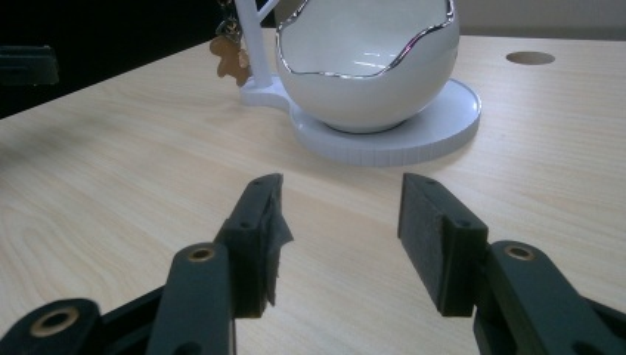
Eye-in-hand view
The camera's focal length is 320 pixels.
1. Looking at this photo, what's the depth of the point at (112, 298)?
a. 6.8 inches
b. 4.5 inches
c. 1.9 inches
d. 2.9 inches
a
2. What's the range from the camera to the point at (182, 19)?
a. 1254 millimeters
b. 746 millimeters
b
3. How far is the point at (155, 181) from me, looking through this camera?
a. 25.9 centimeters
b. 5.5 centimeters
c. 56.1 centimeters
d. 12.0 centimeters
a
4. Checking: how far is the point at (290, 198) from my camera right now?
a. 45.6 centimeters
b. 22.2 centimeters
b
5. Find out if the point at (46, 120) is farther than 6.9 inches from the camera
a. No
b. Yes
b
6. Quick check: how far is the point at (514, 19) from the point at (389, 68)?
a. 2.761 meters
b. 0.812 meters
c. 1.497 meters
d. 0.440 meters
c
